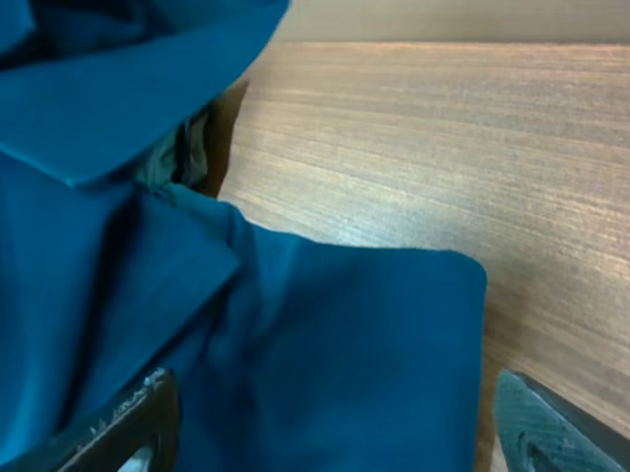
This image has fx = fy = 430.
the point at x=540, y=308 or the point at x=427, y=76 nearer to camera the point at x=540, y=308
Is the distance from the camera to the point at x=546, y=399 greater than the distance to the point at x=542, y=127? Return a boolean. false
Taking depth into account, what's the distance between the point at x=427, y=76 and the point at x=538, y=345? 26.6 cm
Give me the depth of the point at x=538, y=345. 18.4 cm
Find the depth of the point at x=568, y=357. 17.5 cm
What's the camera's distance to the point at x=555, y=282? 19.8 cm
